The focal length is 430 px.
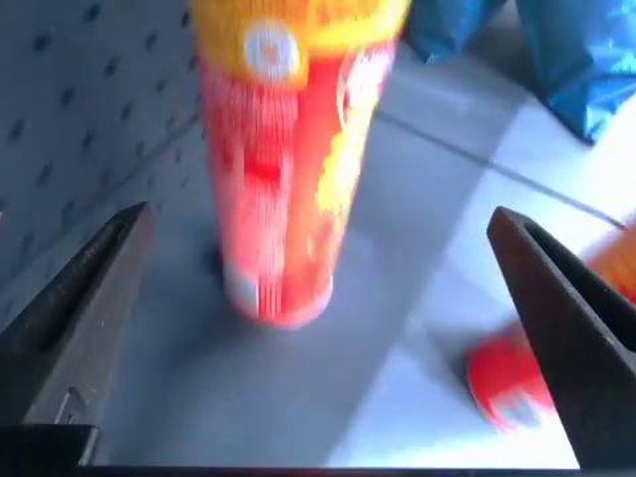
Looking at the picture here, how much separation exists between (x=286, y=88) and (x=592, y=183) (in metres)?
0.315

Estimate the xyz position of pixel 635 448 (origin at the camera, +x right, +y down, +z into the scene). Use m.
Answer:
(0.052, 0.035, 0.075)

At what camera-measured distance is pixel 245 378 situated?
229mm

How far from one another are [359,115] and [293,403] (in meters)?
0.151

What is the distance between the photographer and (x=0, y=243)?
0.582 ft

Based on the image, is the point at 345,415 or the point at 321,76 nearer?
the point at 321,76

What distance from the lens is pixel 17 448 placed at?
0.195 feet

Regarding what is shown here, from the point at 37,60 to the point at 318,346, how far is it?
18.8 centimetres

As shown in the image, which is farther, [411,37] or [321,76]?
[411,37]

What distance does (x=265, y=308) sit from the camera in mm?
235

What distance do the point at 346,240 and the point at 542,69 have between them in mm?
232

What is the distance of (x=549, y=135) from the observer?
0.383 metres

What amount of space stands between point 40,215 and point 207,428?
5.10 inches

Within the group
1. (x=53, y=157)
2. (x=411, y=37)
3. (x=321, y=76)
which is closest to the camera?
(x=321, y=76)

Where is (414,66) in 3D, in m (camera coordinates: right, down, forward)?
(0.091, -0.164, 0.424)

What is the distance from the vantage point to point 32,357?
70mm

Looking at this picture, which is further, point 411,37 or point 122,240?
point 411,37

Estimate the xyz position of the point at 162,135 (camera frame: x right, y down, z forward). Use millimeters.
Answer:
(-86, -57, 236)

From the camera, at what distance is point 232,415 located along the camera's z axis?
0.218 meters

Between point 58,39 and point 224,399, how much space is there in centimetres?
17.9

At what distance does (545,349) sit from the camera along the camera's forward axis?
3.94 inches

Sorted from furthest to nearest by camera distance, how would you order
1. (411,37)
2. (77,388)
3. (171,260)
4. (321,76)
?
1. (411,37)
2. (171,260)
3. (321,76)
4. (77,388)

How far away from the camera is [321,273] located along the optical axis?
224 mm
